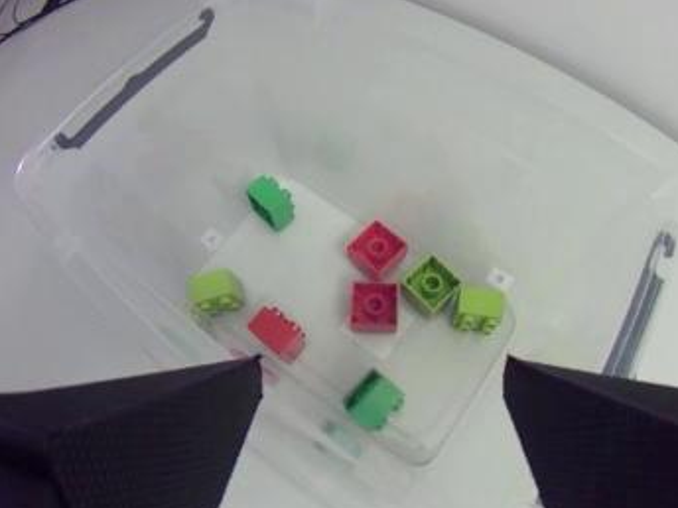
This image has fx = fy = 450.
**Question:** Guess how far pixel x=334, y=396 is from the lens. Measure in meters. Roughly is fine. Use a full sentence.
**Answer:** The z-distance from the camera to pixel x=334, y=396 is 0.30 meters.

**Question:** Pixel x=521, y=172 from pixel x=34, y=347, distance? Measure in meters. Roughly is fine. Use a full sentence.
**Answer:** The segment joining pixel x=521, y=172 and pixel x=34, y=347 has a length of 0.41 meters.

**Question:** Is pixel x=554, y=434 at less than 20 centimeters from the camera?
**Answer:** yes

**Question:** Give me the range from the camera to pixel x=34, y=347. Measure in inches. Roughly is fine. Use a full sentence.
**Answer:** Measured from the camera, pixel x=34, y=347 is 13 inches away.

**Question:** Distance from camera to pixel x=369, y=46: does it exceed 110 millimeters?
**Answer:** yes

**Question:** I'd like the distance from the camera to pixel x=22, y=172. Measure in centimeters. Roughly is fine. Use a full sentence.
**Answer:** The camera is separated from pixel x=22, y=172 by 19 centimeters.

